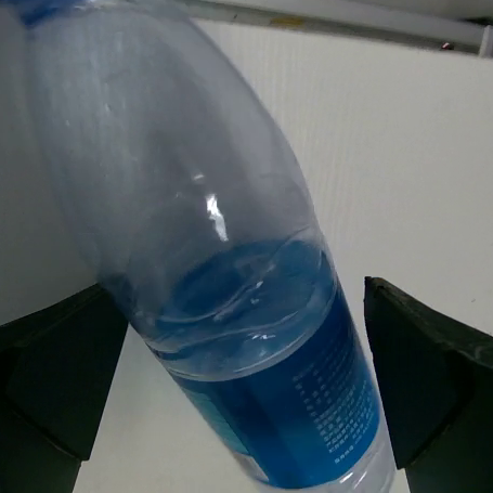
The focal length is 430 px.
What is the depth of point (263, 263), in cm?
11.6
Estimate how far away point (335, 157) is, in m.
0.178
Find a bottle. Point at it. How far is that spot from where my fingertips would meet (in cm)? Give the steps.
Where the fingertips would meet: at (244, 285), depth ≈ 14.9 cm
Bottle: at (179, 183), depth ≈ 13.4 cm
Ahead = object depth - fingertip depth = 13.4 - 14.9 = -1.5 cm
Right of the fingertips ≈ -2.0 cm
Down from the fingertips ≈ -3.4 cm
Distance = √(ahead² + right² + down²) = √((-1.5)² + (-2.0)² + (-3.4)²) = 4.2 cm
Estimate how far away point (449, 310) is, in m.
0.259
